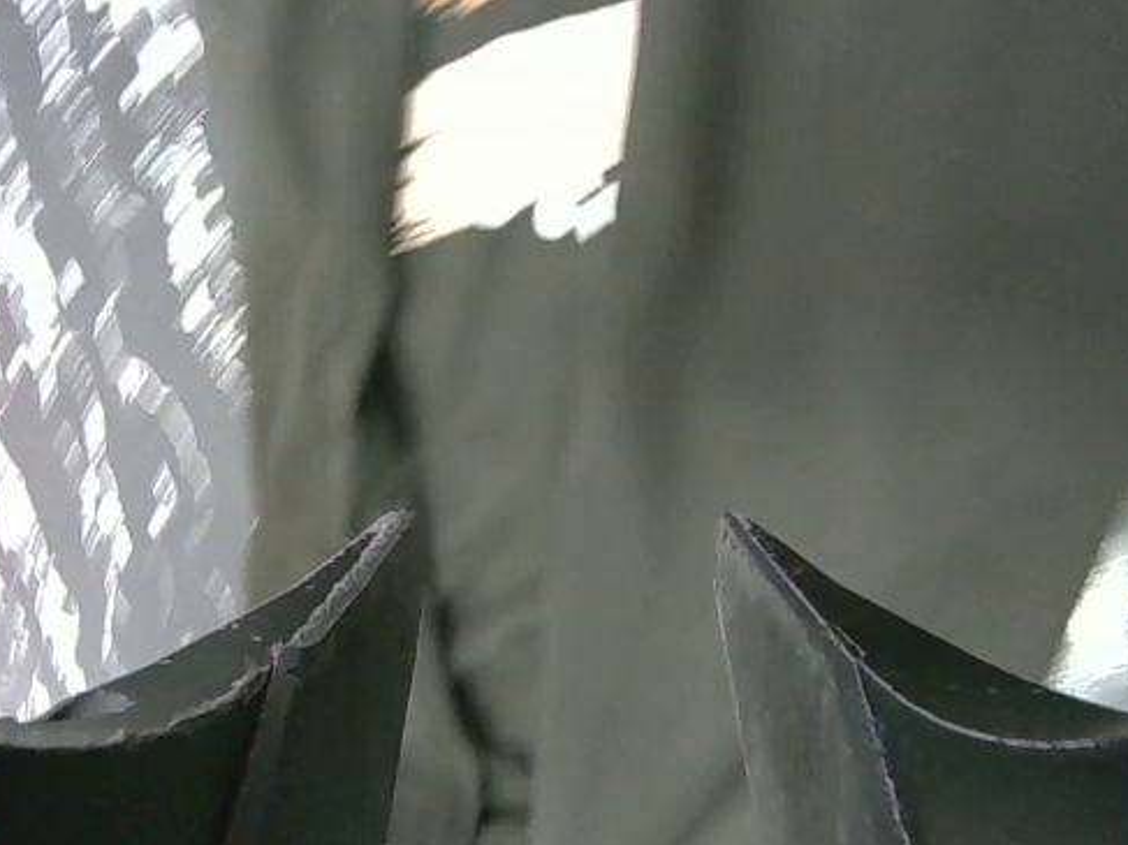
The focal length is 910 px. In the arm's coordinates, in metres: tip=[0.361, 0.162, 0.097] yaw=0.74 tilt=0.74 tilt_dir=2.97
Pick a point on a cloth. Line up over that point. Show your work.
Cloth: pixel (867, 288)
Going straight down, the gripper lands at: (735, 402)
Offset right in the image ≈ 0.029 m
Offset up in the image ≈ 0.030 m
Image right, in the arm's axes = (cos(yaw), sin(yaw)) = (cos(0.74), sin(0.74)) = (0.738, 0.674)
Image up, in the arm's axes = (-sin(yaw), cos(yaw)) = (-0.674, 0.738)
Move = offset right × image right + offset up × image up = 0.029 × (0.738, 0.674) + 0.030 × (-0.674, 0.738) = (0.001, 0.042) m
Target = tip + move = (0.361, 0.162) + (0.001, 0.042) = (0.362, 0.204) m
Length of the move = √(0.001² + 0.042²) = 0.042 m
Lined up before moving (within 0.02 m)? 0.042 ≥ 0.02, so no
